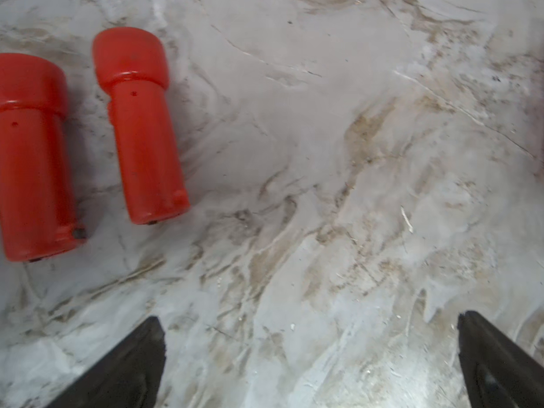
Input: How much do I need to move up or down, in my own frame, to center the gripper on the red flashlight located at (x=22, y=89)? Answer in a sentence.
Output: In the tool frame, the up-or-down offset from the tool line to the red flashlight located at (x=22, y=89) is 4.2 centimetres up.
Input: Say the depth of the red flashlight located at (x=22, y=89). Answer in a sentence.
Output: From where the picture was taken, the red flashlight located at (x=22, y=89) is about 18.6 centimetres away.
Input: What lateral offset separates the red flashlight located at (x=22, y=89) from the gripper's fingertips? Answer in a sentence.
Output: Relative to the jaws, the side-to-side position of the red flashlight located at (x=22, y=89) is 18.1 centimetres to the left.
